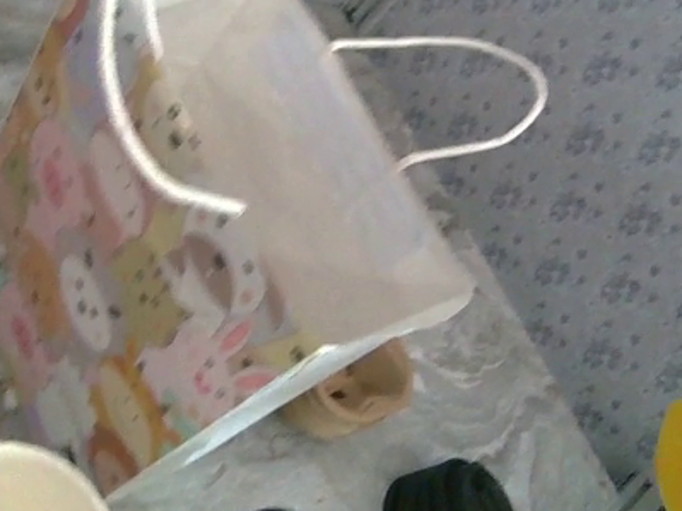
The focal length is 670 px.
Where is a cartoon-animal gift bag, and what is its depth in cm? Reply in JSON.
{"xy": [199, 231], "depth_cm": 27.2}
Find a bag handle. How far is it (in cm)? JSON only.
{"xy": [176, 192], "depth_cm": 21.1}
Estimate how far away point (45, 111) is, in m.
0.341
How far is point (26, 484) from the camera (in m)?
0.259
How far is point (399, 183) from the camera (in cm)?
33.6
